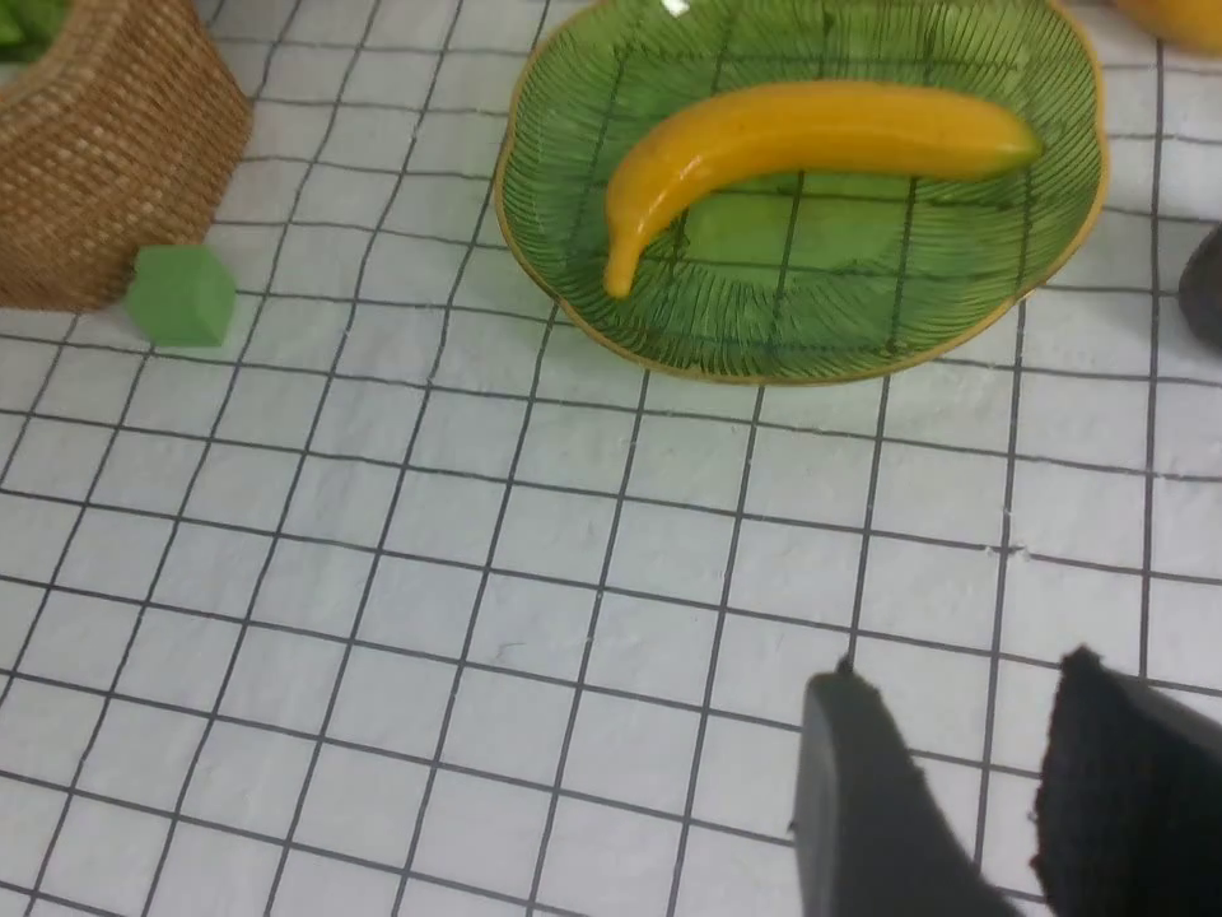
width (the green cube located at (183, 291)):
2.0 in
